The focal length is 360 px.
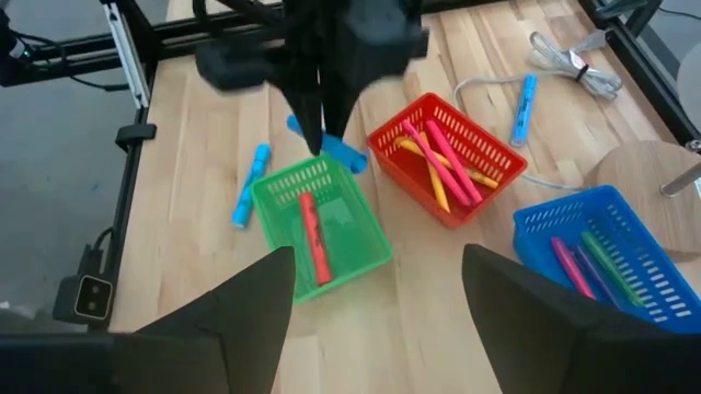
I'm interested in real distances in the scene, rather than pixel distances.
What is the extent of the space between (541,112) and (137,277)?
22.63 inches

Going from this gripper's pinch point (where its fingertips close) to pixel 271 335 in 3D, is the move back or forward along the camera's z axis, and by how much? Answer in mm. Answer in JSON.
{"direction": "back", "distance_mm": 29}

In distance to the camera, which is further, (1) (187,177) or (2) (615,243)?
(1) (187,177)

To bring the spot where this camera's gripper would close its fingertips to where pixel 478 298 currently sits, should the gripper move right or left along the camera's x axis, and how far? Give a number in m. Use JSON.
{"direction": "right", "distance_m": 0.024}

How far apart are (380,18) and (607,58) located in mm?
488

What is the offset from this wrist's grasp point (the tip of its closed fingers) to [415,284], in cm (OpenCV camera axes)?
(6.7, 7.6, 28.9)

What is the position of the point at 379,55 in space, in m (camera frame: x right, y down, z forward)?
(0.020, -0.090, 0.220)

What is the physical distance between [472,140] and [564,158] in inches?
5.02

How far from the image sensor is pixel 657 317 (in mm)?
345

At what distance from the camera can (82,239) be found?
1.45 m

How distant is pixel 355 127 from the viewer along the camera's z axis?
51.0cm

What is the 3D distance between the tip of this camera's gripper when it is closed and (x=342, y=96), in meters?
0.21

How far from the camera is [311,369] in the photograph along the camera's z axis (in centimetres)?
36.8

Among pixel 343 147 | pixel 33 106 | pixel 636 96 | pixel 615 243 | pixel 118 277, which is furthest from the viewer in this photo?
pixel 33 106

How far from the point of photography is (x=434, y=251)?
0.41m

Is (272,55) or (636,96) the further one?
(636,96)

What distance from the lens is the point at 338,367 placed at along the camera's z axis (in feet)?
1.20

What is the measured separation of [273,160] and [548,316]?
460 millimetres

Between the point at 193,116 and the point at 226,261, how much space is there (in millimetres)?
255

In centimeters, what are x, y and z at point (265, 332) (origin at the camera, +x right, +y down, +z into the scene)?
(-1.7, 2.9, 7.6)

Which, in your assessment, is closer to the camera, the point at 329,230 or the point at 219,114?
the point at 329,230

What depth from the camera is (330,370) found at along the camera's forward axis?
0.37 meters

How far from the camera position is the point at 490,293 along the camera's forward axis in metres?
0.09

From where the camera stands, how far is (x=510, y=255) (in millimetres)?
401

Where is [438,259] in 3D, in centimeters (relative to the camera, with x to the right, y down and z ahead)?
(10.6, 6.9, 40.8)

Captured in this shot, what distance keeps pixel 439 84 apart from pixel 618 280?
13.29 inches

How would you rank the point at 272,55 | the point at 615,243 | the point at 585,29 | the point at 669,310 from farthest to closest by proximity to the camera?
1. the point at 585,29
2. the point at 615,243
3. the point at 669,310
4. the point at 272,55
